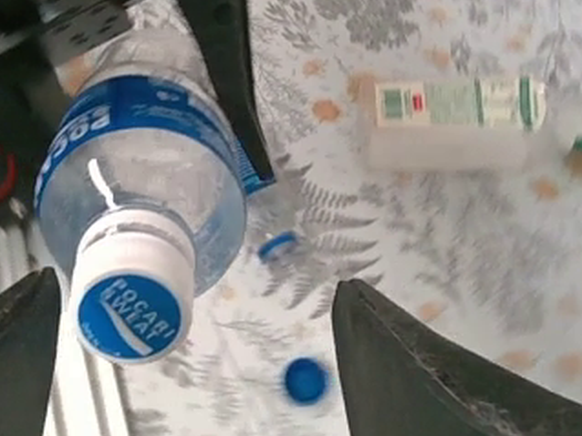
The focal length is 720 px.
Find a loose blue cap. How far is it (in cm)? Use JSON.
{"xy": [305, 382], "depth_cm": 48.4}
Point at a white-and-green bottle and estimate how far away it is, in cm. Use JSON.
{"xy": [464, 121], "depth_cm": 49.7}
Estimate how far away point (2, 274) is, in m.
0.56
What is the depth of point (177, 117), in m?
0.21
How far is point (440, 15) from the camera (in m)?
0.62
